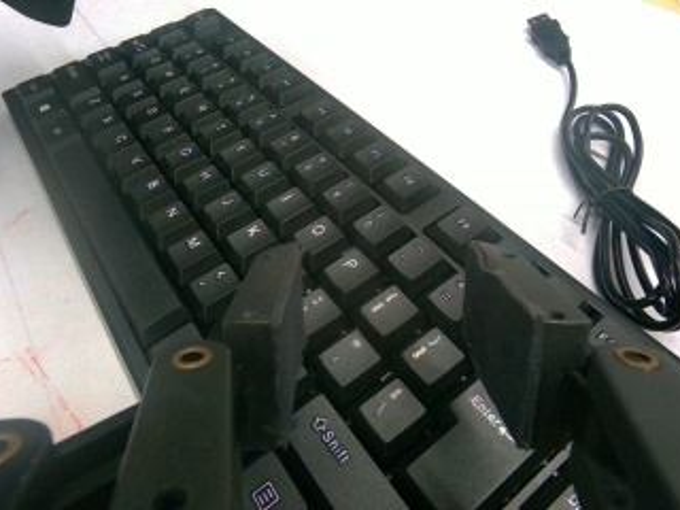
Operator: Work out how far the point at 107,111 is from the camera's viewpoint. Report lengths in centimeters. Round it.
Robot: 22 cm
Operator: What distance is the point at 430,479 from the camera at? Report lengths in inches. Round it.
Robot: 4 in
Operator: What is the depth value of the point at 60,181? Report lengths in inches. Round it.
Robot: 8 in
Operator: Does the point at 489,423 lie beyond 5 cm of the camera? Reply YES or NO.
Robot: YES
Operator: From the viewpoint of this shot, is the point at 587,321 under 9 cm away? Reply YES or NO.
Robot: YES
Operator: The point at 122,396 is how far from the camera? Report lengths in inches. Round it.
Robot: 6 in
